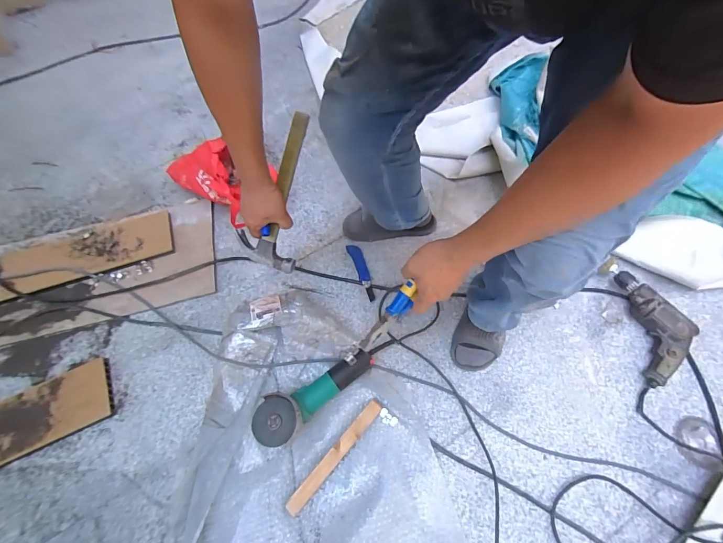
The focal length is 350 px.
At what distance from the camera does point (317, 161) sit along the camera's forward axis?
121.4 cm

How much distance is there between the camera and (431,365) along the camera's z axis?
873mm

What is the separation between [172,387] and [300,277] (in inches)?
16.65

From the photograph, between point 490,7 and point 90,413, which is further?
point 90,413

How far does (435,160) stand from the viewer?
1.157 m

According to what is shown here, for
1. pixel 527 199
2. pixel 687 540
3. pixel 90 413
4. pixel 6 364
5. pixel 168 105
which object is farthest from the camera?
pixel 168 105

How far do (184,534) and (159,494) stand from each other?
0.110 meters

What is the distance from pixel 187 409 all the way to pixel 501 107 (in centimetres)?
130.0

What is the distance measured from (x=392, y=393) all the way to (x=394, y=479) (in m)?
0.178

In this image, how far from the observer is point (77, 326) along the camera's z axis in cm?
96.2

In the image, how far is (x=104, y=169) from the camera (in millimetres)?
1246

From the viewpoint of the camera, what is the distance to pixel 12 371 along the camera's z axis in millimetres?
935

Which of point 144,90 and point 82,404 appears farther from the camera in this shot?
point 144,90

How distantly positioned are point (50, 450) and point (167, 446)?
0.286 meters

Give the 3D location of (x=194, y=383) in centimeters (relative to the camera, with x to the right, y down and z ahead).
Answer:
(-42.0, 28.2, 88.2)

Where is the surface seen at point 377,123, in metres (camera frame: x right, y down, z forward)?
(0.028, -0.257, 0.612)

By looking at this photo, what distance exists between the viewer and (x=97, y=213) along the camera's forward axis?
1128 mm

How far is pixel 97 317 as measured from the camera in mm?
977

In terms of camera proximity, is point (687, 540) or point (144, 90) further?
point (144, 90)

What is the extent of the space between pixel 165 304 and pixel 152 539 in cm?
53.6

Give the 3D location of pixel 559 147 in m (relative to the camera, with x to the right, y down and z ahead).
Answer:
(0.190, -0.119, 0.337)

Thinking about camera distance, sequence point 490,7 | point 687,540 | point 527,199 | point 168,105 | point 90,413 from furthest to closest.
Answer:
point 168,105
point 90,413
point 687,540
point 527,199
point 490,7

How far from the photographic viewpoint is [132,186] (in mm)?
1150
